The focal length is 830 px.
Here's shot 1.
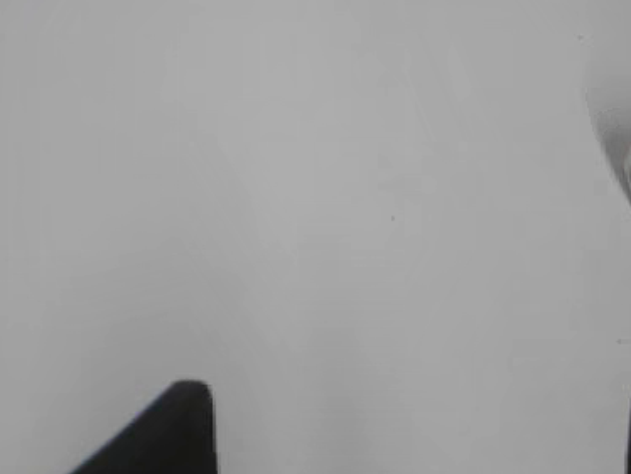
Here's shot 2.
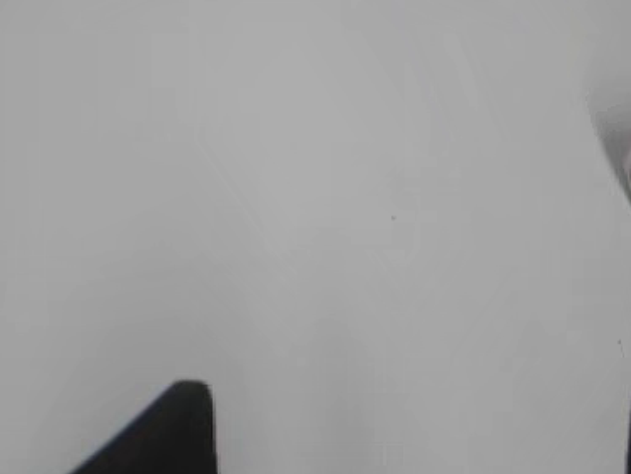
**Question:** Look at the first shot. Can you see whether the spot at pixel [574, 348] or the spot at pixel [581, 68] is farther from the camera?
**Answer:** The spot at pixel [581, 68].

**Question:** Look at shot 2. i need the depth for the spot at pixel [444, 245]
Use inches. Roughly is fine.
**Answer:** About 16 inches.

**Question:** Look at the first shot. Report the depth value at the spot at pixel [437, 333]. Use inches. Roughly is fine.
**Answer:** About 15 inches.

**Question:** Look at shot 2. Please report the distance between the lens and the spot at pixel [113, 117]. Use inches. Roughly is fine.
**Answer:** About 19 inches.

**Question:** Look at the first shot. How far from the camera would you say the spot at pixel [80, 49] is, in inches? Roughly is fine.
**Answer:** About 20 inches.

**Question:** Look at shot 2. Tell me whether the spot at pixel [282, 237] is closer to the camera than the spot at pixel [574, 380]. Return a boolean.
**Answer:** False

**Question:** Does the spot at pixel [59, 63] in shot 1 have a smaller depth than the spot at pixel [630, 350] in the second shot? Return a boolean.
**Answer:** False

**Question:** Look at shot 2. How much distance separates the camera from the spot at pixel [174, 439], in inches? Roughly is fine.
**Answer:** About 4 inches.

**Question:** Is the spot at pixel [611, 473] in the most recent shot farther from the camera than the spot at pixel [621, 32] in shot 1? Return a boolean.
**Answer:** False

